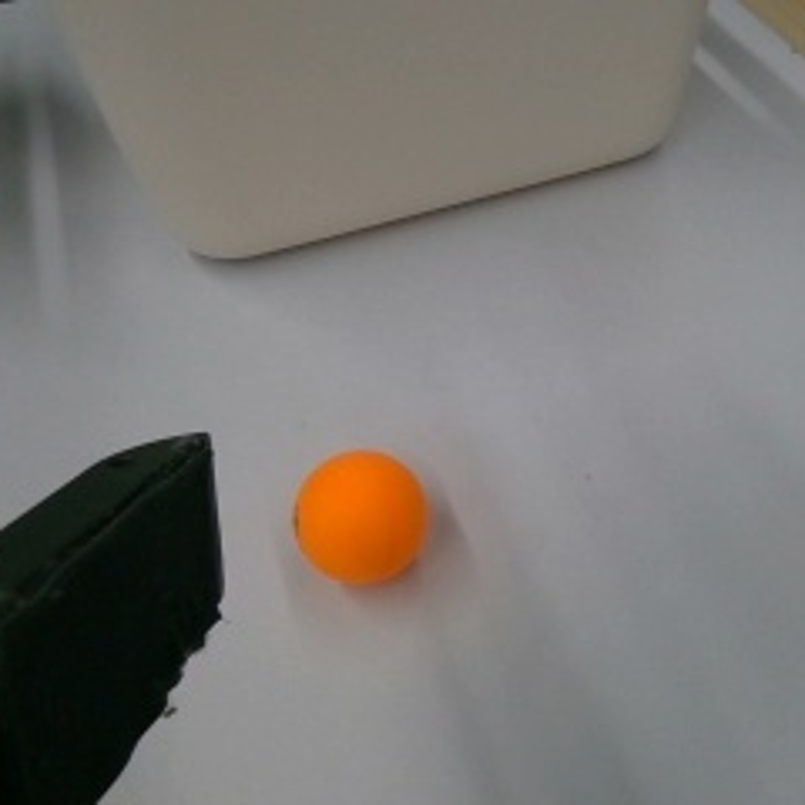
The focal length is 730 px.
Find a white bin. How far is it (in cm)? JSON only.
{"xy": [316, 119], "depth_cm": 26.0}
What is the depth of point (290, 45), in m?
0.235
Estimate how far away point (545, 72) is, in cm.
28.6
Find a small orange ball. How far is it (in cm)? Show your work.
Location: (363, 504)
Edge pixels: (296, 516), (427, 516)
Apparent size = 427 − 296 = 131 px
Real size ≈ 3.8 cm
Distance = focal length × real size / apparent size = 730 × 3.8 / 131 = 21.2 cm
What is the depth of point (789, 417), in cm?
26.9
